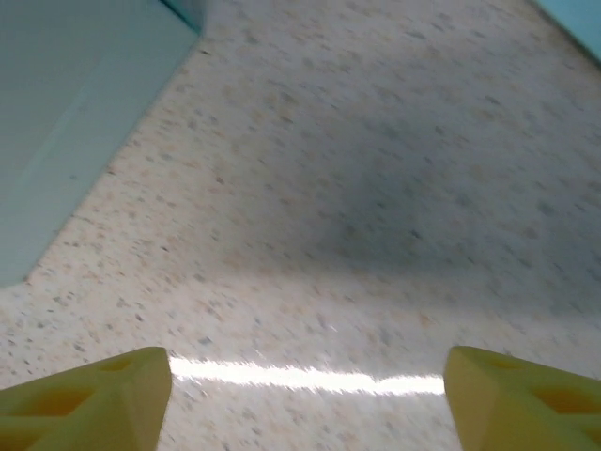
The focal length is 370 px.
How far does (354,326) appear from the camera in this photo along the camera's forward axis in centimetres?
15.1

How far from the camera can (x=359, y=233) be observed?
0.485ft

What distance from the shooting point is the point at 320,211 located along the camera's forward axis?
15.0 cm

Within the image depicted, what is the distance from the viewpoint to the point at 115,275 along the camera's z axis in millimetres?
172

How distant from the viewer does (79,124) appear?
5.42 inches

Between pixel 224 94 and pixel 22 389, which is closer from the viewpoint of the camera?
pixel 22 389

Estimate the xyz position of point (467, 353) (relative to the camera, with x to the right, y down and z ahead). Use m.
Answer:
(0.038, 0.028, 0.083)

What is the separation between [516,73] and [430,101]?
0.101ft

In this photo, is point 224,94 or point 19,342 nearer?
point 224,94

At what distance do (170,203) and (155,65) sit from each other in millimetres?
57

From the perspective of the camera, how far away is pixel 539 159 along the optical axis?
0.133 metres

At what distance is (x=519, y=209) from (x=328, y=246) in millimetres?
73

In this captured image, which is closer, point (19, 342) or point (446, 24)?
point (446, 24)

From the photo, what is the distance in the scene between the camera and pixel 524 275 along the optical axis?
0.447 feet

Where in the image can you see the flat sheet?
(578, 12)

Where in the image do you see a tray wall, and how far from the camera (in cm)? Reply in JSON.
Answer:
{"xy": [66, 93], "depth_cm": 12.3}

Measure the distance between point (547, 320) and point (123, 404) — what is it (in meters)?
0.142

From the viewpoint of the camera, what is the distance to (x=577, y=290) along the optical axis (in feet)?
0.437

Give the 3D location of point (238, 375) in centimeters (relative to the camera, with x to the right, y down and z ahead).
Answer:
(-2.8, 6.5, 16.2)
